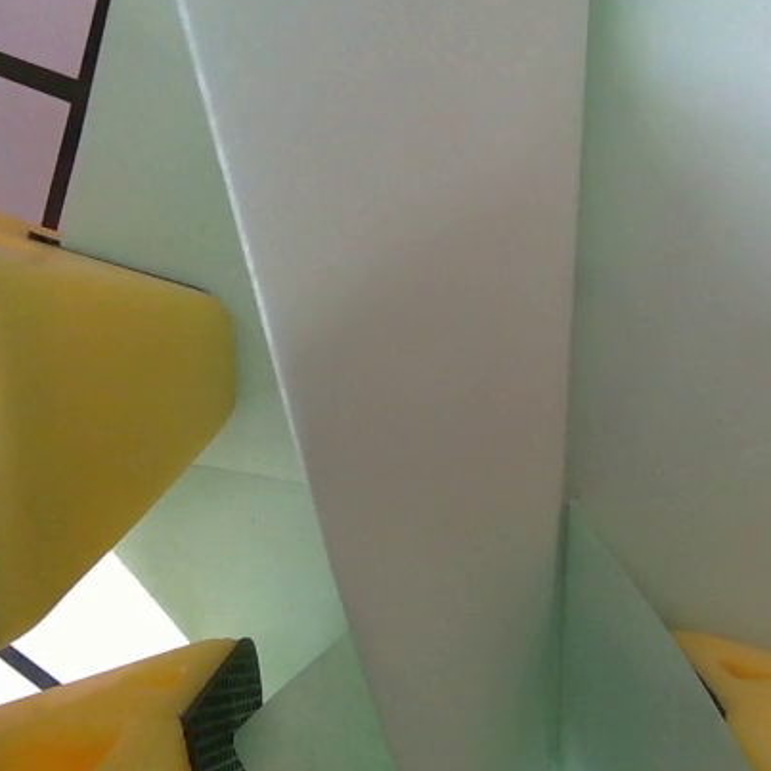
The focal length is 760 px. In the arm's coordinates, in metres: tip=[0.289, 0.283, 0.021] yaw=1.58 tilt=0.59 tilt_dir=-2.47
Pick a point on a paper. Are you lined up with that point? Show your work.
Paper: at (653, 770)
Going straight down, the gripper lands at: (477, 649)
Gap right in the image ~ 0.025 m
Gap up in the image ~ -0.006 m
Image right, in the arm's axes = (cos(yaw), sin(yaw)) = (cos(1.58), sin(1.58)) = (-0.009, 1.000)
Image up, in the arm's axes = (-sin(yaw), cos(yaw)) = (-1.000, -0.009)
Move = gap right * image right + gap up * image up = 0.025 * (-0.009, 1.000) + (-0.006) * (-1.000, -0.009) = (0.006, 0.025) m
Goal = tip + move = (0.289, 0.283) + (0.006, 0.025) = (0.295, 0.308) m
Distance to move = sqrt(0.006**2 + 0.025**2) = 0.026 m
Lined up (within 0.02 m)? 0.026 >= 0.02, so no
